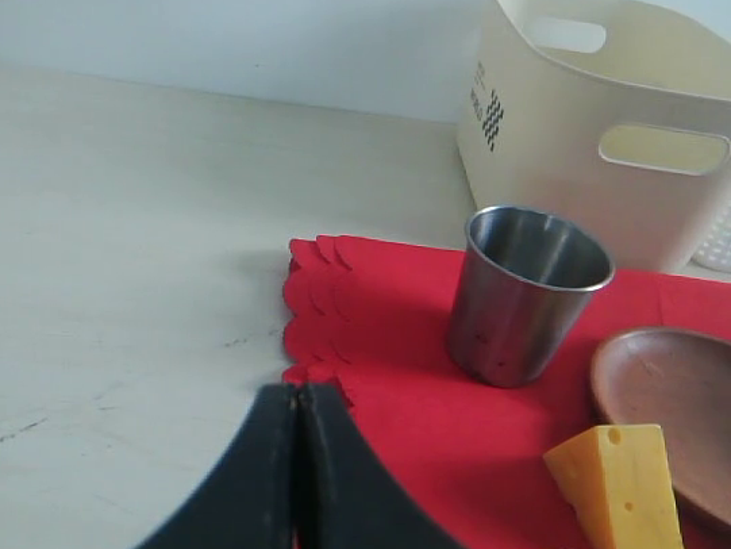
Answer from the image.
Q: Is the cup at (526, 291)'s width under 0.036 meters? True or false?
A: False
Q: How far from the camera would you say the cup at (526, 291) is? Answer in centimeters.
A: 31.7
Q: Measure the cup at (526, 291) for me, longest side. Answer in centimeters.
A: 9.7
